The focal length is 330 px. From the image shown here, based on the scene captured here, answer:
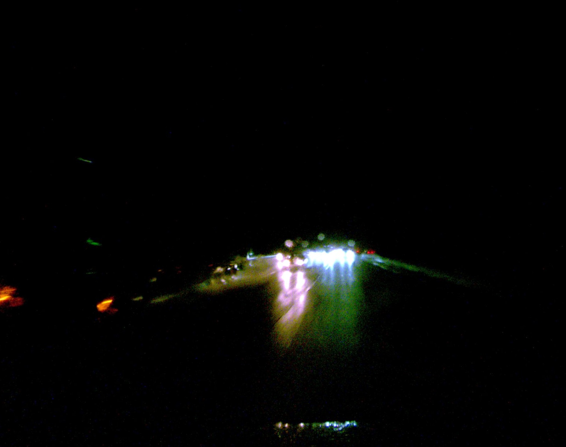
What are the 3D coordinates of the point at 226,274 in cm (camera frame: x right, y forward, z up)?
(-291, 1812, -272)

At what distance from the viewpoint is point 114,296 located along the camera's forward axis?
9.55 meters

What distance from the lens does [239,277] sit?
1957 cm

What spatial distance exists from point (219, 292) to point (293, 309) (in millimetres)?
6227

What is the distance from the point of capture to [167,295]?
12.6m

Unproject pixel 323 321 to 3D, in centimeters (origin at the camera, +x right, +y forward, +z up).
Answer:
(92, 740, -225)

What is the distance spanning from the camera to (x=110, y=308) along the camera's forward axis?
367 inches

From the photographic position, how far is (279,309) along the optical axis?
31.6 feet

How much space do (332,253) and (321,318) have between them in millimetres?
59338

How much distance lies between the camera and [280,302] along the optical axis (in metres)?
10.8

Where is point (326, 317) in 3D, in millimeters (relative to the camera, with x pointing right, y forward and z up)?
(1062, 7856, -2299)

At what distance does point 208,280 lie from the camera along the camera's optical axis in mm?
15643

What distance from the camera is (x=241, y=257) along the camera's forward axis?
66.3ft

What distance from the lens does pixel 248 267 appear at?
72.1 ft
